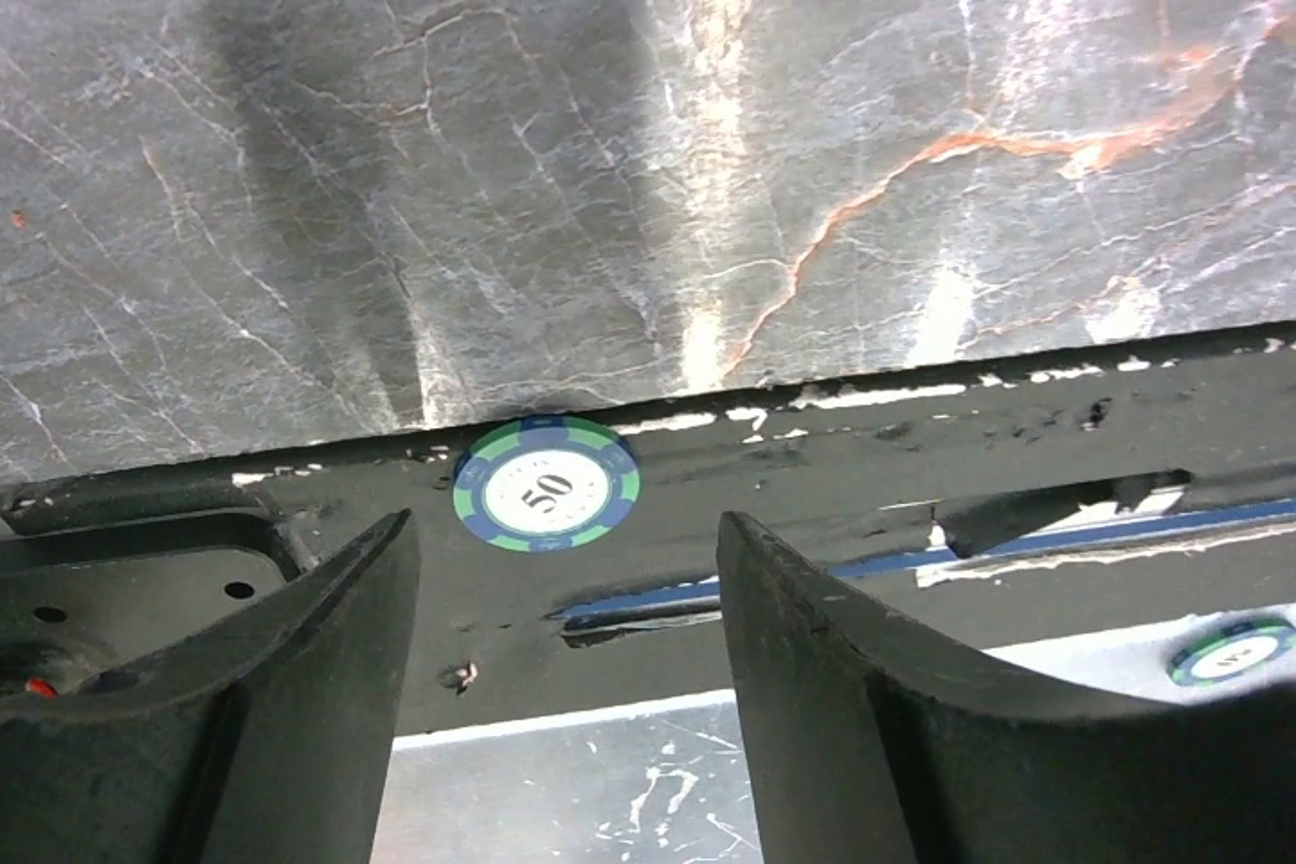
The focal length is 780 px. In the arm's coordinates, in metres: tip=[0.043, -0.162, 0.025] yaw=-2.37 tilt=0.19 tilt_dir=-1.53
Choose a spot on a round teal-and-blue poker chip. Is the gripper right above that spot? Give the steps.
Round teal-and-blue poker chip: at (546, 476)
Going straight down, the gripper lands at: (556, 468)
Gap right in the picture ≈ -0.002 m
Gap up in the picture ≈ -0.002 m
Picture right, in the arm's axes = (cos(yaw), sin(yaw)) = (cos(-2.37), sin(-2.37)) = (-0.717, -0.697)
Picture up, in the arm's axes = (-sin(yaw), cos(yaw)) = (0.697, -0.717)
Move = gap right × picture right + gap up × picture up = -0.002 × (-0.717, -0.697) + (-0.002) × (0.697, -0.717) = (0.000, 0.003) m
Goal = tip + move = (0.043, -0.162) + (0.000, 0.003) = (0.043, -0.159) m
Distance to move = √(0.000² + 0.003²) = 0.003 m
Lined up (within 0.02 m)? 0.003 < 0.02, so yes
